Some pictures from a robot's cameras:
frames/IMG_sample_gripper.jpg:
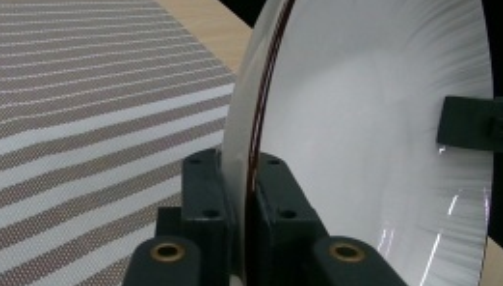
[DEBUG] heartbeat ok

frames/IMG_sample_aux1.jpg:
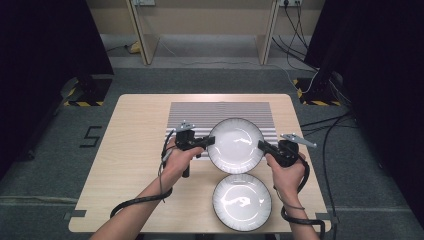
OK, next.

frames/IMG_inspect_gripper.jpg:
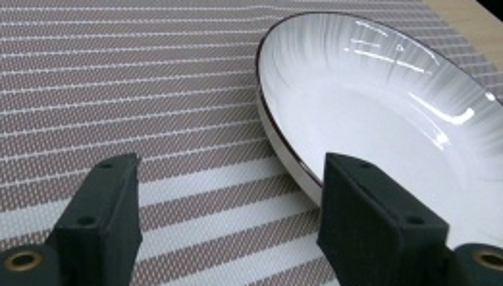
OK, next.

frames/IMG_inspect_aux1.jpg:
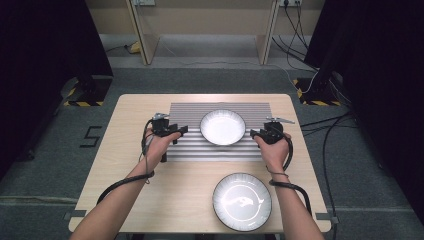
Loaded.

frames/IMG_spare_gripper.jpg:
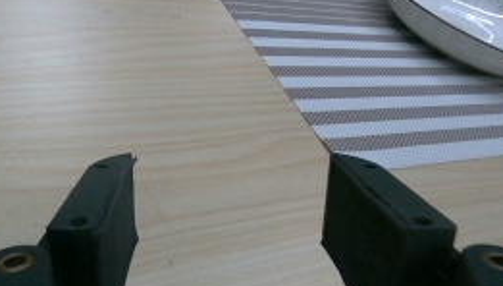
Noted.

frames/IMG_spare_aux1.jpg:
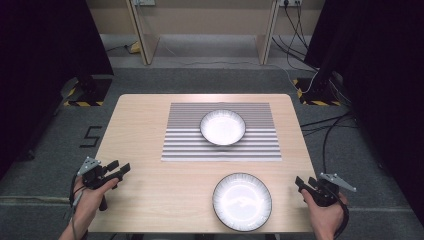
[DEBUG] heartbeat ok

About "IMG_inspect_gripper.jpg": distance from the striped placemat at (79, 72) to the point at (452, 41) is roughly thirty-four centimetres
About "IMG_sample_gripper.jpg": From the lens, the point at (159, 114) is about thirty-two centimetres away.
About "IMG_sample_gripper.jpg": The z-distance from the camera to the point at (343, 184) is eighteen centimetres.
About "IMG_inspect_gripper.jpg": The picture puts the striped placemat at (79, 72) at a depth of twenty-one centimetres.
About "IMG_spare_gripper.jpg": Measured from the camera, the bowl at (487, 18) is forty-six centimetres away.
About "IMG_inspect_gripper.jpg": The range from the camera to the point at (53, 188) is sixteen centimetres.
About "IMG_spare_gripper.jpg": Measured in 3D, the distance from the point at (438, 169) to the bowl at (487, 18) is twenty-seven centimetres.
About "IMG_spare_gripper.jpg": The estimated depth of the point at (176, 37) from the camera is twenty-seven centimetres.
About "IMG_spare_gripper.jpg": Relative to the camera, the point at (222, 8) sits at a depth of thirty-two centimetres.
